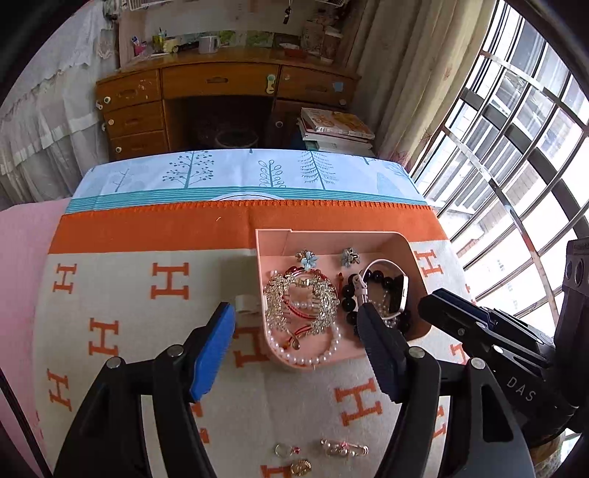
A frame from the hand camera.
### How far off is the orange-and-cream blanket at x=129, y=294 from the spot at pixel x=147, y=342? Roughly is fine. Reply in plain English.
Looks like 60 mm.

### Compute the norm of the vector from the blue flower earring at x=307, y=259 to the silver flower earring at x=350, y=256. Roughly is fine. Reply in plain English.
Somewhere around 52 mm.

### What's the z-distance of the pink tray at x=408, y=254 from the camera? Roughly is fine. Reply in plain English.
244 mm from the camera.

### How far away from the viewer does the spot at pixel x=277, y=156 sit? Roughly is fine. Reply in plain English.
371 mm, roughly.

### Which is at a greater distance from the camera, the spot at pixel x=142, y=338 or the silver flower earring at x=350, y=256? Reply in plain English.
The silver flower earring at x=350, y=256 is farther.

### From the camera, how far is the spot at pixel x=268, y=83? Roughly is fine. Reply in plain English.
737 mm.

